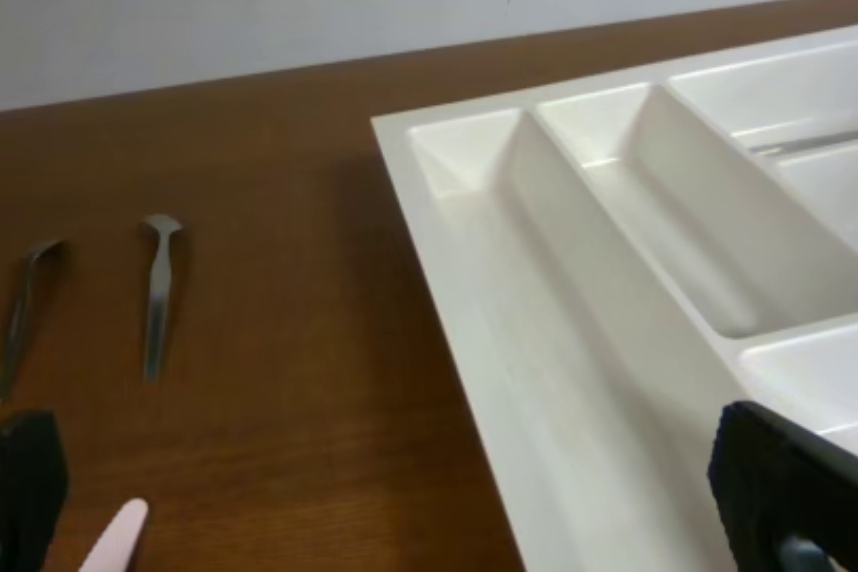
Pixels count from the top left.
### What is the projected distance from the fingertips to the tray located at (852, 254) along the approach direction?
A) 0.35 m
B) 0.17 m
B)

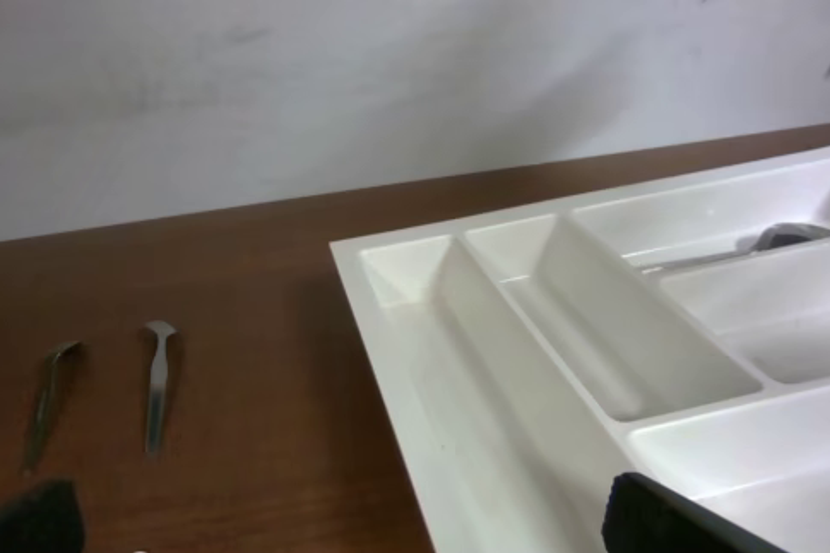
### What is the projected distance from the fingertips to the metal utensil located at (47, 399) along the approach direction?
A) 0.24 m
B) 0.40 m
C) 0.14 m
D) 0.09 m
A)

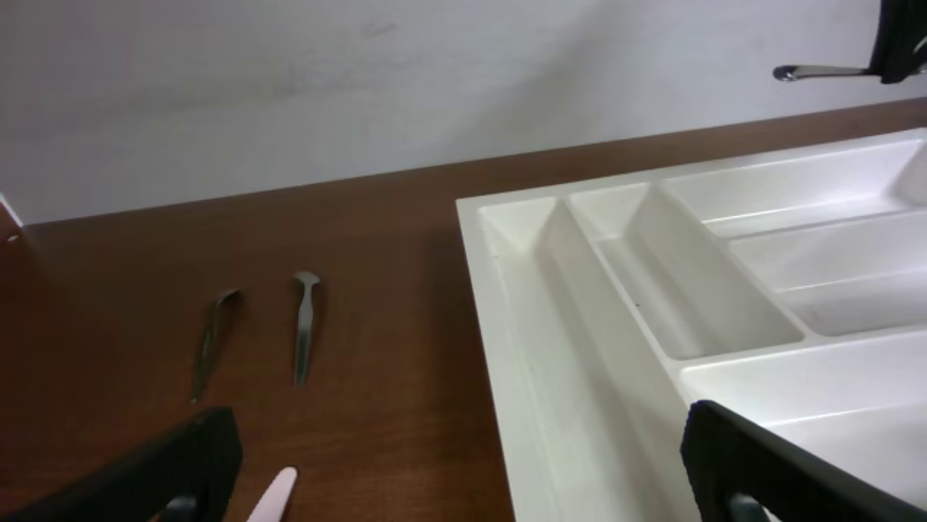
### What is the projected distance from the fingertips to the metal utensil located at (307, 277) along the approach direction?
A) 0.12 m
B) 0.31 m
C) 0.19 m
B)

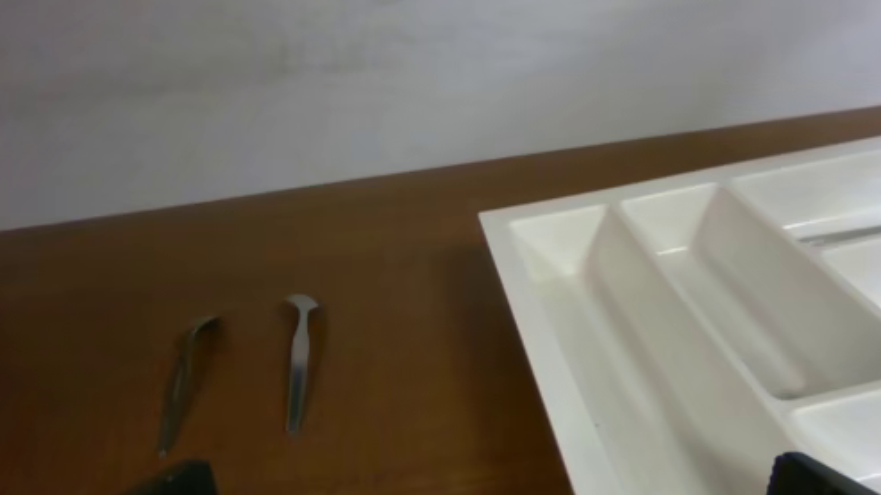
### What is the projected distance from the fingertips to the metal utensil located at (299, 361) along the approach direction?
A) 0.11 m
B) 0.51 m
C) 0.24 m
C)

